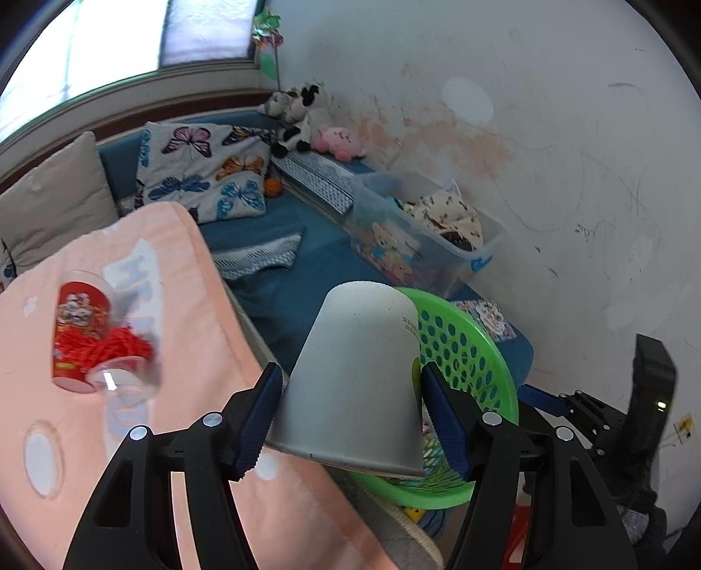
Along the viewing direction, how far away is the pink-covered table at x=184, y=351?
around 24 centimeters
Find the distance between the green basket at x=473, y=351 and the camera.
around 36 centimeters
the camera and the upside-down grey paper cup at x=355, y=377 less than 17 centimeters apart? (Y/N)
Y
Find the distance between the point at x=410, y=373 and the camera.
around 10 centimeters
